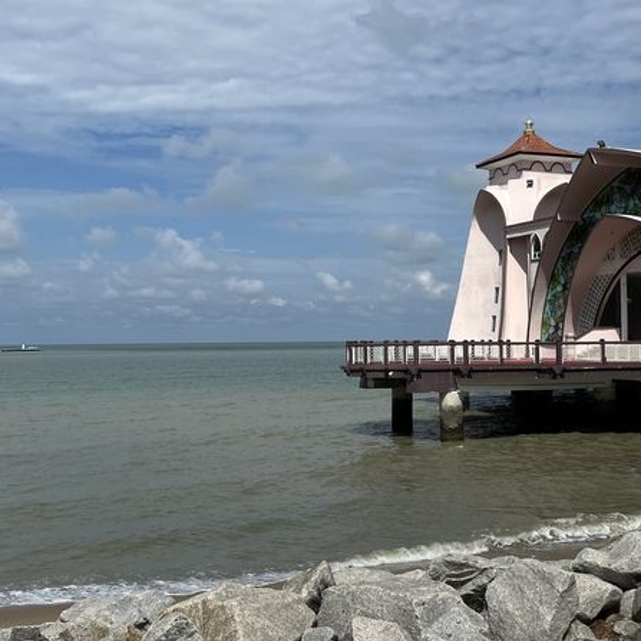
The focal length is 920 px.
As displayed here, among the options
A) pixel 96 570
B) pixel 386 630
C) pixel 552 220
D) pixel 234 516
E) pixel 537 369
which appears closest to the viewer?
pixel 386 630

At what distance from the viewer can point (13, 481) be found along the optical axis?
1872 centimetres

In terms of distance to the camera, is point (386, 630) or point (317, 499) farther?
point (317, 499)

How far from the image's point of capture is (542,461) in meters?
19.9

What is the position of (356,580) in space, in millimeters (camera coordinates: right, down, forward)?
(333, 2428, 8658)

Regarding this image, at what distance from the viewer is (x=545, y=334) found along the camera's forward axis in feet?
96.9

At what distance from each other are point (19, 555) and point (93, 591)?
87.7 inches

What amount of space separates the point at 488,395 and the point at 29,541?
86.5 feet

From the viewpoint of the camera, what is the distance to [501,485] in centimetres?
1709

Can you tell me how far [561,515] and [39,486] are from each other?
32.7 feet

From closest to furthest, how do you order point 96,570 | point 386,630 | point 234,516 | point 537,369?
point 386,630 → point 96,570 → point 234,516 → point 537,369

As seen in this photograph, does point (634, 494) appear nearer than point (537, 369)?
Yes

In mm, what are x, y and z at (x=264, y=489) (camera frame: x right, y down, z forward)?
(-1048, 3161, 17197)

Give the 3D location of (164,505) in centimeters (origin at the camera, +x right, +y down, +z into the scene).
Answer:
(-271, 321, 1591)

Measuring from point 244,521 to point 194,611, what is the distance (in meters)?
7.99

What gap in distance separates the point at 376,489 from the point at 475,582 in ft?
29.7

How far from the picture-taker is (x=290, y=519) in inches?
571

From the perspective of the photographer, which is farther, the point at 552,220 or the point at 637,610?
the point at 552,220

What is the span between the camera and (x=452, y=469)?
18972mm

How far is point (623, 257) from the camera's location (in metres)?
28.1

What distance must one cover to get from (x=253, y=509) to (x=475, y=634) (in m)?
9.08

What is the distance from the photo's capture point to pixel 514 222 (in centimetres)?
3041

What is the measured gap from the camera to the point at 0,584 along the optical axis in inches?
439
